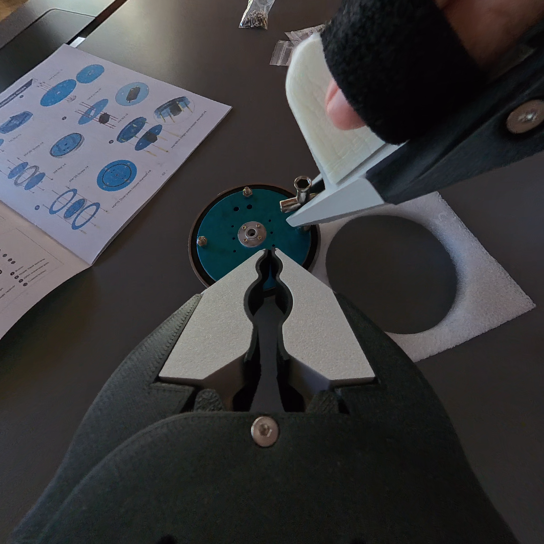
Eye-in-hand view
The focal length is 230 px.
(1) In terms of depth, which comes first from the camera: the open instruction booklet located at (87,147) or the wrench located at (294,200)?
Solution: wrench
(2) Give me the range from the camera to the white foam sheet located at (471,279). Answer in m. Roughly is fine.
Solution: 0.15
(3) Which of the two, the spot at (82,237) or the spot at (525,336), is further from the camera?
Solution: spot at (82,237)
